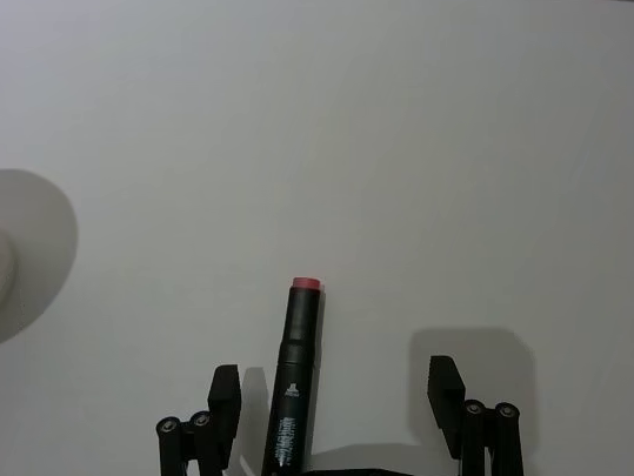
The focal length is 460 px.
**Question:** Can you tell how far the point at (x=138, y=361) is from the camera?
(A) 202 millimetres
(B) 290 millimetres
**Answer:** A

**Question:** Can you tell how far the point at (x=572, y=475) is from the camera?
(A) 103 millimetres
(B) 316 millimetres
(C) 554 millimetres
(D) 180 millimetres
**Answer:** D

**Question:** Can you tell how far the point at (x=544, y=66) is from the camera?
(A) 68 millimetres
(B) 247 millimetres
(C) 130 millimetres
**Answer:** B

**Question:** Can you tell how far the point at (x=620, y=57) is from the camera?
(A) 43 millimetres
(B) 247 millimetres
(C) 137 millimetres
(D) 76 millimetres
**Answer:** B

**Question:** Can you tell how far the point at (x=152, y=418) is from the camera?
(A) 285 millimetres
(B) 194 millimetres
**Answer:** B

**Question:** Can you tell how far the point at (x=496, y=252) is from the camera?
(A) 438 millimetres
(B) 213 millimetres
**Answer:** B

